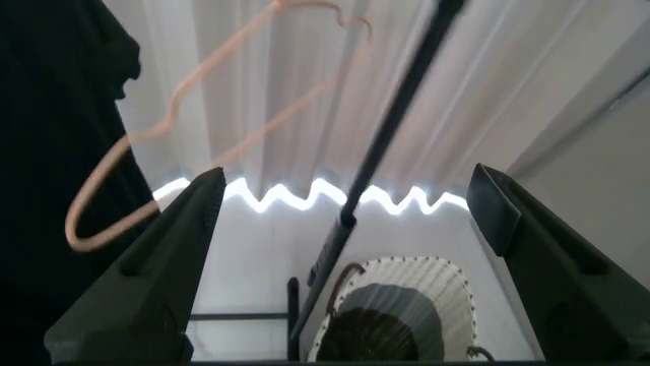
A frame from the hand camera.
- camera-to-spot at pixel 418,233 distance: 55.9 inches
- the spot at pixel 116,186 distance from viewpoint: 21.3 inches
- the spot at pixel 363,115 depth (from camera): 43.9 inches
